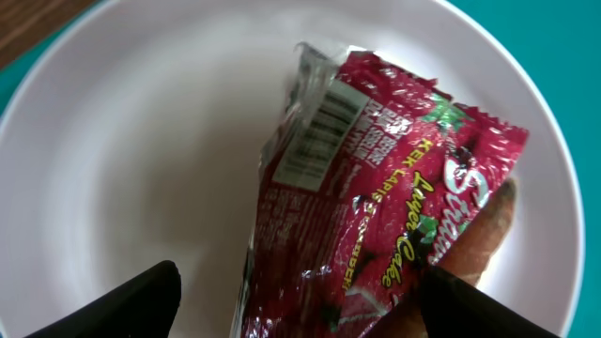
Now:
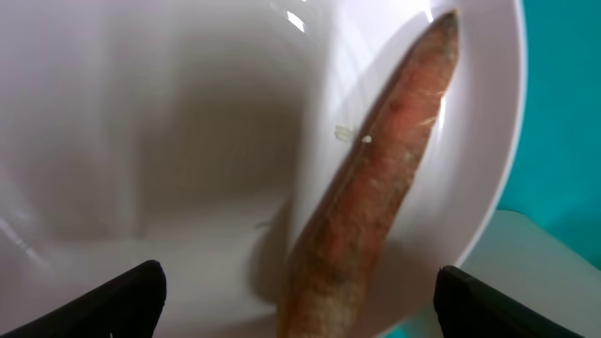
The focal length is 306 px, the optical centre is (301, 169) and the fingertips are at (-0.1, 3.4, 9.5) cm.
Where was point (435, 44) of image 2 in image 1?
[486, 209]
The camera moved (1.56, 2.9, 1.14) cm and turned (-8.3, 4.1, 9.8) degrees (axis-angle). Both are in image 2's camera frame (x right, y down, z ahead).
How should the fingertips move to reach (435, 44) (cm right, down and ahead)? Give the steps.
Same point in image 1: (486, 209)
Lens distortion: small
Corrected for the turn = (486, 209) rotated by (8.3, -4.1, -9.8) degrees = (457, 135)
Parallax in y = 135 - 44 = 91 px
Pixels from centre = 135 - 169 = -34 px
Depth = (focal length * move down - pixels from centre * move ahead) / parallax = (306 * 2.9 - (-34) * 1.14) / 91 = (887.4 - (-38.76)) / 91 = 926.16 / 91 = 10.2 cm
Right of the camera = (x - centre x) * depth / focal length = (435 - 301) * 10.2 / 306 = 4.5 cm
Down from the camera = (y - centre y) * depth / focal length = (44 - 169) * 10.2 / 306 = -4.2 cm
Offset = (right, down, depth) - fingertips = (4.5, -4.2, 10.2) - (-0.1, 3.4, 9.5) = (4.6, -7.6, 0.7) cm
Would closing now pinch that exact spot? no
